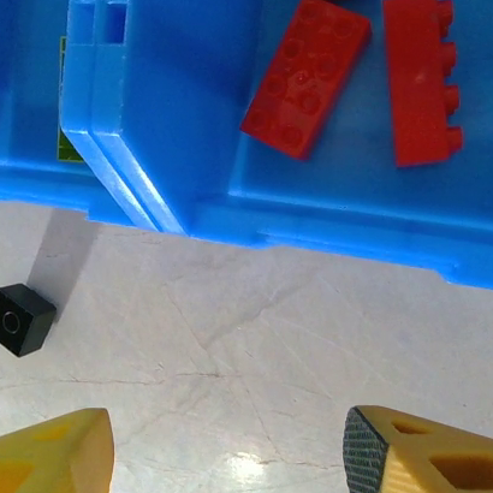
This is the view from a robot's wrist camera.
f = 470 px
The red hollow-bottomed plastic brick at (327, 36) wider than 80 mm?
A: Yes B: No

B

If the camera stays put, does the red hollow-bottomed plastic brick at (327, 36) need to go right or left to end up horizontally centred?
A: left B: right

A

